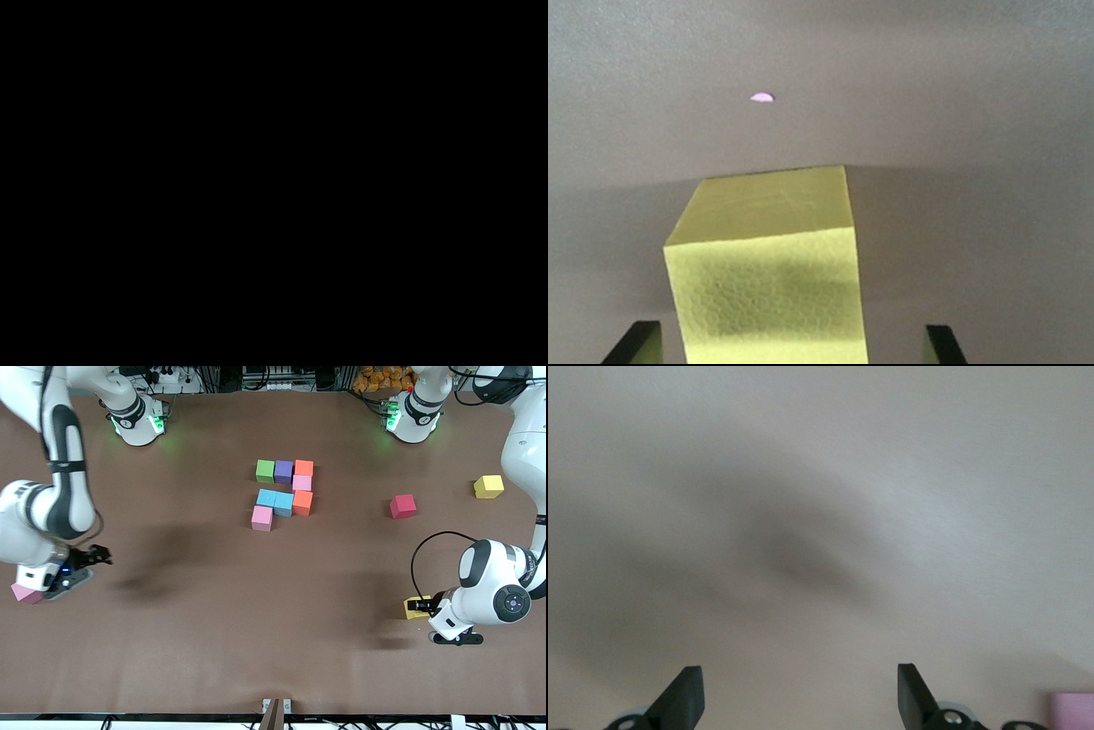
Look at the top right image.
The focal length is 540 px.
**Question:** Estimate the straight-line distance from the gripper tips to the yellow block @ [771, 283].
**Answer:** The separation between the fingertips and the yellow block @ [771, 283] measures 24 millimetres.

